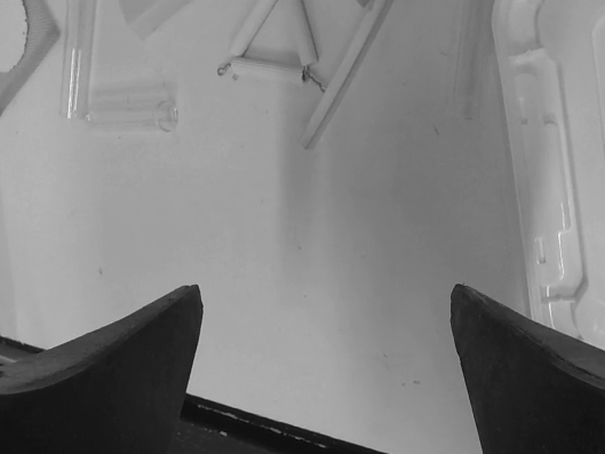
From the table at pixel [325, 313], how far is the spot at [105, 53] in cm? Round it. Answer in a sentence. They're about 27 cm apart.
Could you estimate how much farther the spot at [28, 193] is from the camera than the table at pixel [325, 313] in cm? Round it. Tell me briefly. Close to 14 cm.
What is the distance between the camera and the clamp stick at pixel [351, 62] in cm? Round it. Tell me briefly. Approximately 26 cm.
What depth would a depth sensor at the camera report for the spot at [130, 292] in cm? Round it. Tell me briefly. Roughly 39 cm from the viewpoint.
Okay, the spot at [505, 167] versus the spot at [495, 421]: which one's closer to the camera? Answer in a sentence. That's the spot at [495, 421].
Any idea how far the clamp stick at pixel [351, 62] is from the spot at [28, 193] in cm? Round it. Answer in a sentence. My estimate is 35 cm.
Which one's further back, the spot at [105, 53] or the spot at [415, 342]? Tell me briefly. Probably the spot at [105, 53].
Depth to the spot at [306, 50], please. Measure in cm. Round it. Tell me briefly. Close to 28 cm.
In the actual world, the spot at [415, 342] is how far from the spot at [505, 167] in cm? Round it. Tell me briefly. Around 12 cm.
